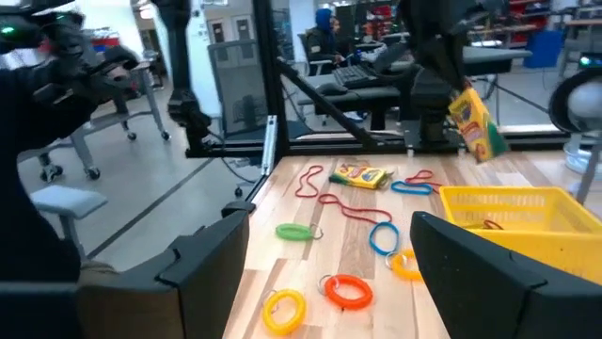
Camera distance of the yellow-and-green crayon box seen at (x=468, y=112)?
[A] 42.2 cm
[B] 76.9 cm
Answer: A
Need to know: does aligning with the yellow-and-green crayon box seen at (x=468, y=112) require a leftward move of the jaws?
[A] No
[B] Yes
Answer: A
